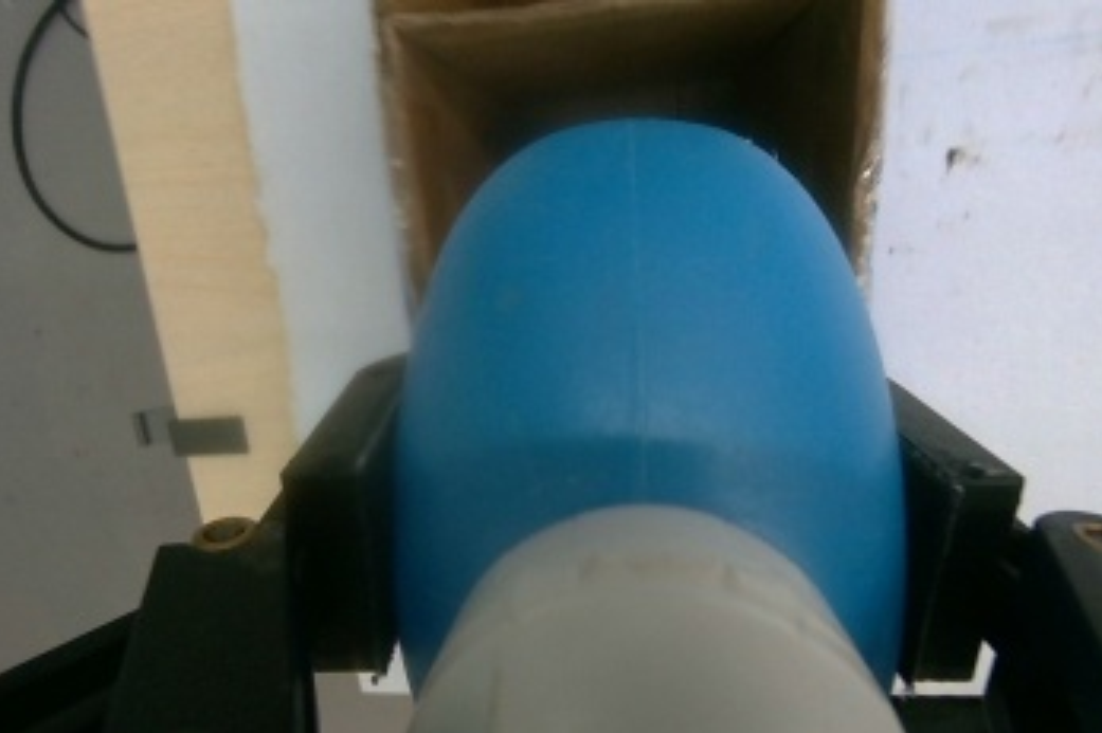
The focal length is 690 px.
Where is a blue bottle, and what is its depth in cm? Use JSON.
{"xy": [646, 369], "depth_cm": 7.1}
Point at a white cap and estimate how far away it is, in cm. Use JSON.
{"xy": [646, 645], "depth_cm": 5.0}
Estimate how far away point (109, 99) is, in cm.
33.2
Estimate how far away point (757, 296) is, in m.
0.07
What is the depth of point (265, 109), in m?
0.32
